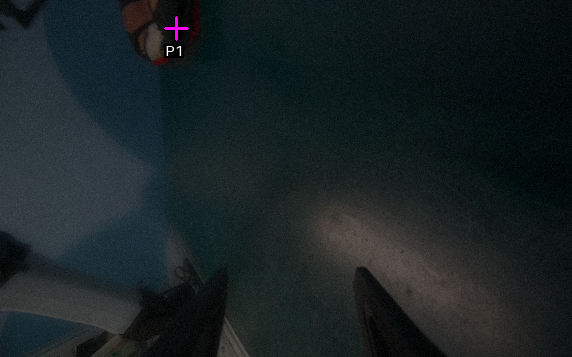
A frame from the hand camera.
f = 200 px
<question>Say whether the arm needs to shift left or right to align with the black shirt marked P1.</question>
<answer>Left</answer>
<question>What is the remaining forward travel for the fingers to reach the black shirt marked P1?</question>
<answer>31.4cm</answer>
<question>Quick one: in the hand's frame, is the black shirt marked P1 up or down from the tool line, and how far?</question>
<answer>13.0cm up</answer>
